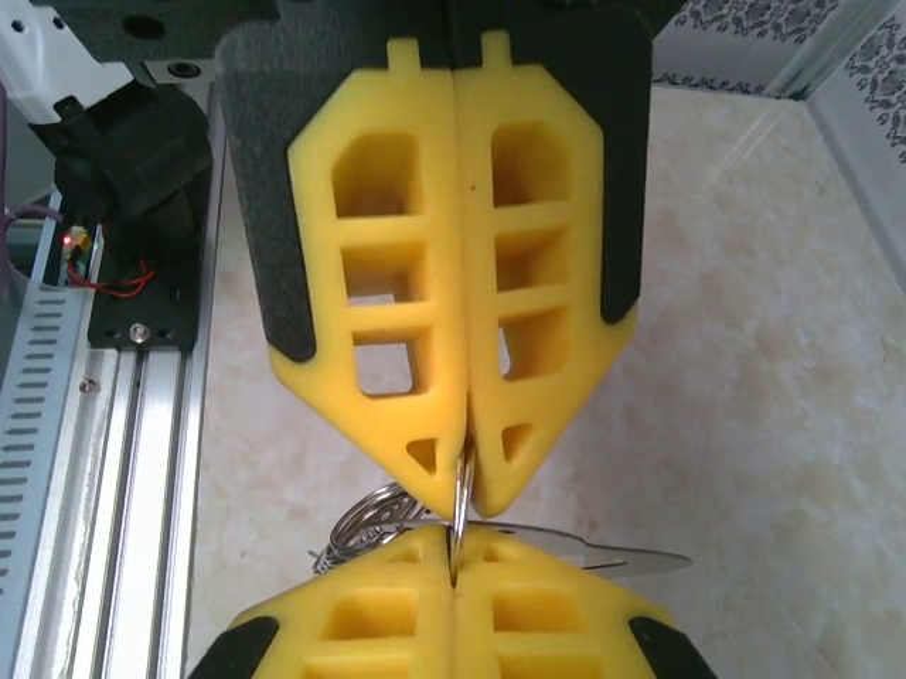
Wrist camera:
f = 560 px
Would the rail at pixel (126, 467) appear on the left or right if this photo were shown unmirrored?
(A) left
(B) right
(A) left
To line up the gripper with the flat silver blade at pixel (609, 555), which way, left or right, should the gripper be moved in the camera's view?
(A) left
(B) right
(B) right
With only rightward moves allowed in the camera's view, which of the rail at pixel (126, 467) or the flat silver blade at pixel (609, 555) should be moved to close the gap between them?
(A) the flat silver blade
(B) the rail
(B) the rail
